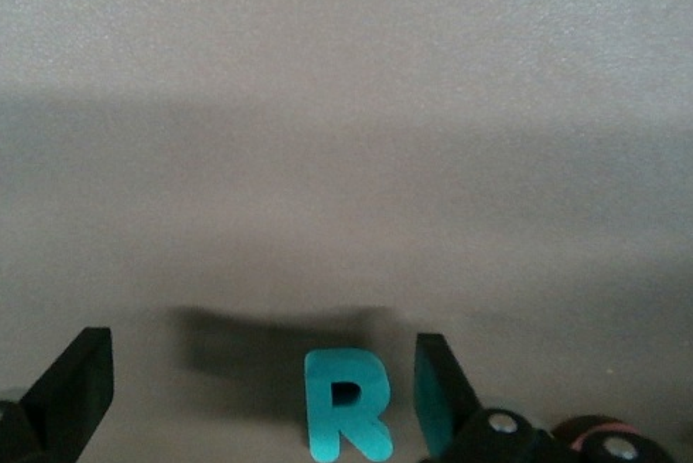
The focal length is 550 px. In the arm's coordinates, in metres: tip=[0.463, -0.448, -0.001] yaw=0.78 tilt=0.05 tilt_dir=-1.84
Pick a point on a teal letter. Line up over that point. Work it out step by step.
Teal letter: at (348, 390)
Where the gripper would land: (266, 351)
Error right in the picture: about 0.026 m
Error up in the picture: about -0.010 m
Picture right, in the arm's axes = (cos(yaw), sin(yaw)) = (cos(0.78), sin(0.78)) = (0.711, 0.703)
Picture up, in the arm's axes = (-sin(yaw), cos(yaw)) = (-0.703, 0.711)
Move = error right * picture right + error up * picture up = 0.026 * (0.711, 0.703) + (-0.010) * (-0.703, 0.711) = (0.026, 0.011) m
Target = tip + move = (0.463, -0.448) + (0.026, 0.011) = (0.489, -0.437) m
Length of the move = sqrt(0.026^2 + 0.011^2) = 0.028 m
Lined up already (within 0.02 m)? 0.028 >= 0.02, so no
